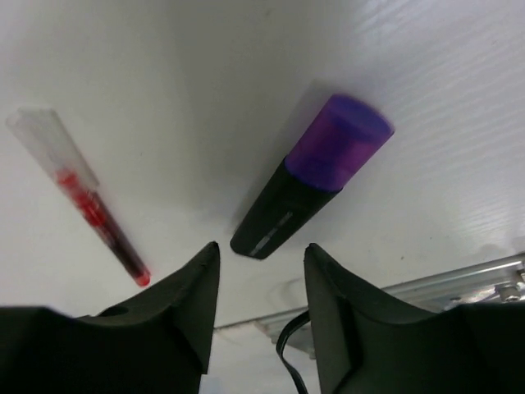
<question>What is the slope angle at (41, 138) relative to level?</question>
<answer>Approximately 1 deg</answer>
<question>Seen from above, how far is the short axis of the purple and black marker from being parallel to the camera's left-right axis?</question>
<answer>Approximately 25 deg</answer>
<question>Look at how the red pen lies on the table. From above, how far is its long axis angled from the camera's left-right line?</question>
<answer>Approximately 88 deg</answer>
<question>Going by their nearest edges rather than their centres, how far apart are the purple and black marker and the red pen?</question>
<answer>Approximately 6.1 centimetres</answer>
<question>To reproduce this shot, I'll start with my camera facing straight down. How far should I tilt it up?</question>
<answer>Approximately 50 deg</answer>
